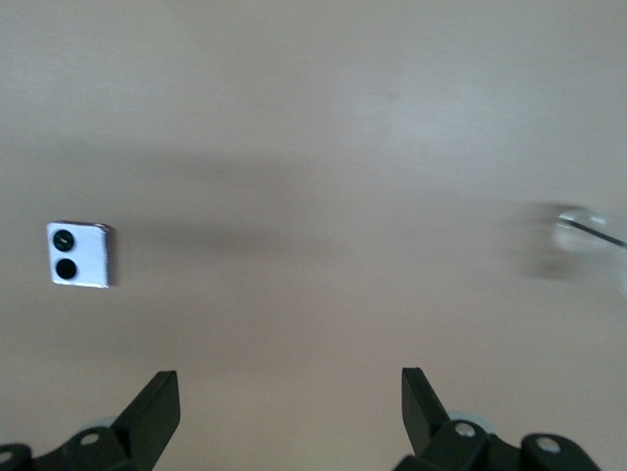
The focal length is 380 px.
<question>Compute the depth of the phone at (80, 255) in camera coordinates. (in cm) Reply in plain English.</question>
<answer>The depth is 49.8 centimetres.</answer>
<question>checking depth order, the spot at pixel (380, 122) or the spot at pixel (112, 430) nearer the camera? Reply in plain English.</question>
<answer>The spot at pixel (112, 430), I think.</answer>
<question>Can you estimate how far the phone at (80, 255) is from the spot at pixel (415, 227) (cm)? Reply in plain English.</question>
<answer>I'd say 44.4 centimetres.</answer>
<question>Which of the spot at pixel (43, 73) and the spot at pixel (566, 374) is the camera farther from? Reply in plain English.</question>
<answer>The spot at pixel (566, 374) lies farther out.</answer>
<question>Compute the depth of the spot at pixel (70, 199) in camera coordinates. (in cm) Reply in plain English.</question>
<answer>It's about 50.2 centimetres away.</answer>
